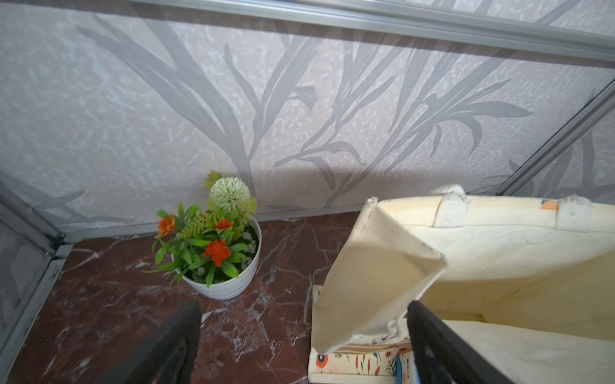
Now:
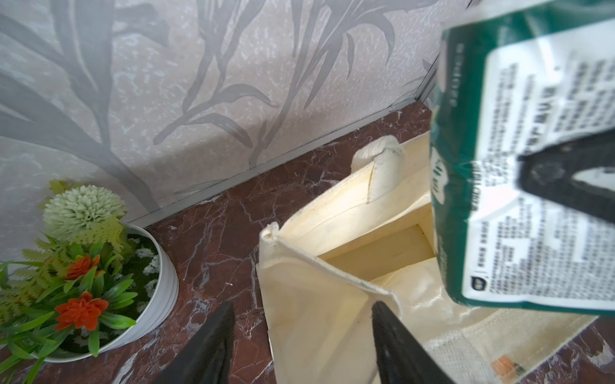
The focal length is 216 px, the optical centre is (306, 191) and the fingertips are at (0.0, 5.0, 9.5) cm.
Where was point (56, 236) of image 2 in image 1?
[215, 201]
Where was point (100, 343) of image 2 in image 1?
[213, 280]
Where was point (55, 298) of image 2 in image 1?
[209, 236]
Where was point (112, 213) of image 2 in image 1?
[245, 199]
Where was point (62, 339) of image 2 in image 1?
[203, 262]
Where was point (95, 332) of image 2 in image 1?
[213, 272]
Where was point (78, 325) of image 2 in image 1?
[213, 258]
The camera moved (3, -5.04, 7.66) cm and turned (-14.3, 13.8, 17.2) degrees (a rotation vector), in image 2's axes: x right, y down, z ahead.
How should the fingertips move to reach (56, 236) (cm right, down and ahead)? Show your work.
Same point in image 1: (215, 201)
Lens distortion: small
With the camera's turn undone = (215, 201) rotated by (14.3, -13.8, -17.2) degrees = (145, 184)
Parallax in x = 145 - 56 = 89 px
Pixels from centre = 145 - 306 = -161 px
Depth = (focal length * move right - pixels from centre * move ahead) / parallax = (216 * 3 - (-161) * 7.66) / 89 = (648 - (-1233.26)) / 89 = 1881.26 / 89 = 21.1 cm
Right of the camera ≈ -24.6 cm
Down from the camera ≈ 4.2 cm
Offset = (right, down, depth) - fingertips = (-24.6, 4.2, 21.1) - (0.0, 5.0, 9.5) = (-24.6, -0.8, 11.6) cm
Would closing now pinch that exact spot? no
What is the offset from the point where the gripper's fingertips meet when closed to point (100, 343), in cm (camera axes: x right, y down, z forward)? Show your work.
Same point in image 1: (213, 280)
Lens distortion: small
With the camera's turn undone = (213, 280) rotated by (14.3, -13.8, -17.2) degrees = (181, 261)
Parallax in y = 261 - 343 = -82 px
Pixels from centre = 261 - 191 = 70 px
Depth = (focal length * move down - pixels from centre * move ahead) / parallax = (216 * (-5.04) - 70 * 7.66) / (-82) = (-1088.64 - 536.2) / (-82) = -1624.84 / (-82) = 19.8 cm
Right of the camera ≈ -19.0 cm
Down from the camera ≈ 13.1 cm
Offset = (right, down, depth) - fingertips = (-19.0, 13.1, 19.8) - (0.0, 5.0, 9.5) = (-19.0, 8.1, 10.3) cm
Would closing now pinch that exact spot? no
